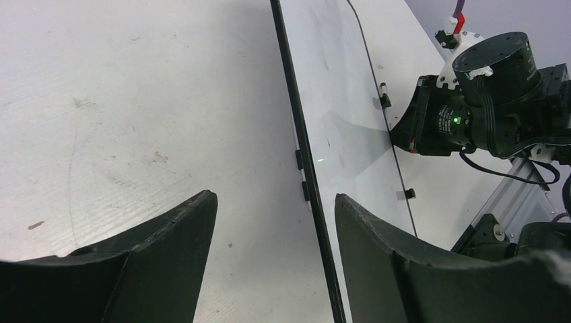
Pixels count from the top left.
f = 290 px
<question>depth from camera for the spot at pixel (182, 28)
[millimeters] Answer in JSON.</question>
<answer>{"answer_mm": 381}</answer>
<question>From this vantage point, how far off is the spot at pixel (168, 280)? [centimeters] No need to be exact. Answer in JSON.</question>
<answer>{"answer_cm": 9}</answer>
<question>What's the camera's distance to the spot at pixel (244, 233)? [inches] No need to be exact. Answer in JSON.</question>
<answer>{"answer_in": 14}</answer>
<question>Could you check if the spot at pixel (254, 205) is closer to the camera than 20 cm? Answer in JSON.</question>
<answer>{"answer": false}</answer>
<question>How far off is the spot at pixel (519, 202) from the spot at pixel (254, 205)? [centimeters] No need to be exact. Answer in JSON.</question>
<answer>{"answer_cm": 56}</answer>
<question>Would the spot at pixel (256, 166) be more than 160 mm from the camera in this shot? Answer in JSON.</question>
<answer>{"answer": true}</answer>
